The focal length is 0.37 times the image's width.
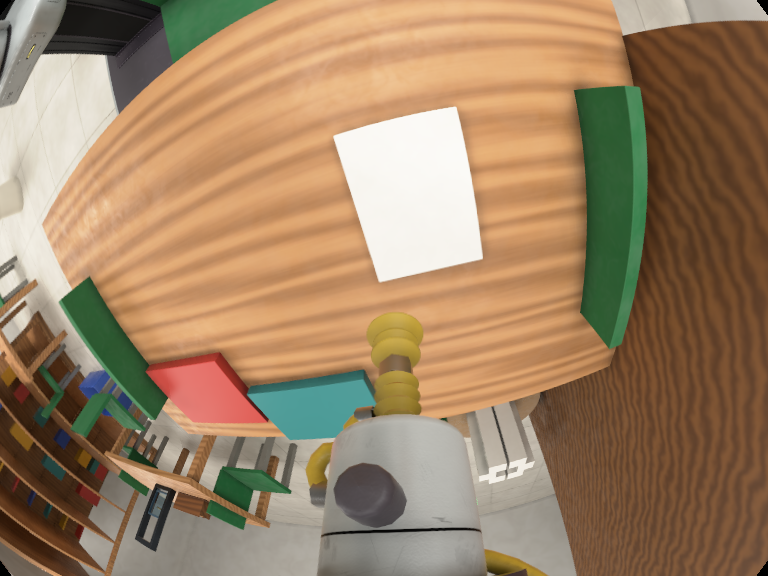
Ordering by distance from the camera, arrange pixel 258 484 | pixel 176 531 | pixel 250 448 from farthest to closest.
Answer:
pixel 176 531 > pixel 250 448 > pixel 258 484

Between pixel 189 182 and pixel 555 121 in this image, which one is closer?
pixel 555 121

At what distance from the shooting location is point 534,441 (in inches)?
82.50

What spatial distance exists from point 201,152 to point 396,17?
1.072 feet

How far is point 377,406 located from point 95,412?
236.9 centimetres

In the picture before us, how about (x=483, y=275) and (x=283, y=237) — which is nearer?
(x=283, y=237)

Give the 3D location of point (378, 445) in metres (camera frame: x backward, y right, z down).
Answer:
(-0.059, -0.001, 0.036)

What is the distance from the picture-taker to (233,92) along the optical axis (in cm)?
28.4

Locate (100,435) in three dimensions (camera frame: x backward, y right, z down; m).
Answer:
(-2.477, -4.608, 2.397)

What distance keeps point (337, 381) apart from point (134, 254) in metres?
0.49

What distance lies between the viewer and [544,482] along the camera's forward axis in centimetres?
284.7

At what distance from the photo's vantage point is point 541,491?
10.160 feet

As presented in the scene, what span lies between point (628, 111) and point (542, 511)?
5.42m

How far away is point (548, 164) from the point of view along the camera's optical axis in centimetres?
33.2

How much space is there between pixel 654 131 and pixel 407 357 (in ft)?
1.68

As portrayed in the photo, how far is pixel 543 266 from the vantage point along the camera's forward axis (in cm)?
41.5

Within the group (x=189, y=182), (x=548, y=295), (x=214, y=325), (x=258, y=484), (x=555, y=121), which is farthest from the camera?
(x=258, y=484)

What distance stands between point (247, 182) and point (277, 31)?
22.1cm

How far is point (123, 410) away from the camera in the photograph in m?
1.31

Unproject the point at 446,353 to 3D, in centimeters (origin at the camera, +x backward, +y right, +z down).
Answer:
(-50.9, 11.6, 12.2)

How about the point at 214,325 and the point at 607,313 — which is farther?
the point at 214,325

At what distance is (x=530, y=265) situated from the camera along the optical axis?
414mm

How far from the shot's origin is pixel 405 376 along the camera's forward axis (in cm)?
9.4
